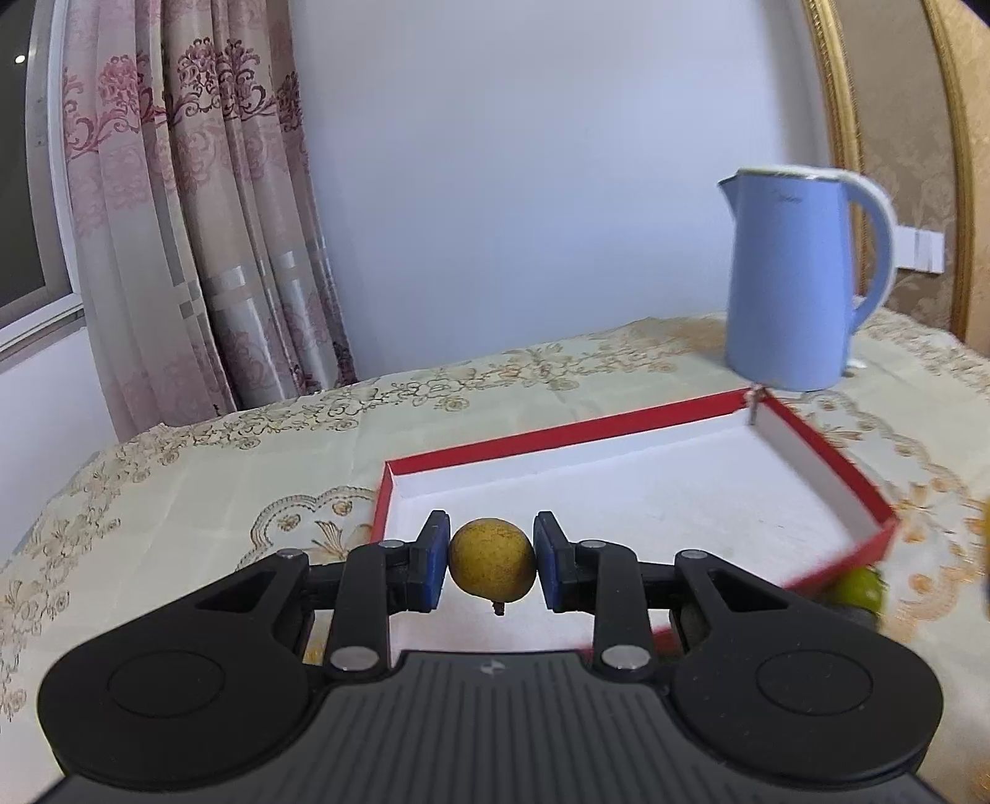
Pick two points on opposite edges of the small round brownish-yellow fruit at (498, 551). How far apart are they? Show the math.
Physical size ≈ 2.5 cm
Edge pixels: (470, 594), (516, 526)
Apparent size = √((516 − 470)² + (594 − 526)²) = 82 px
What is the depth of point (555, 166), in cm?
96.4
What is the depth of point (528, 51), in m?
0.839
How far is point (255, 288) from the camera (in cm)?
81.8
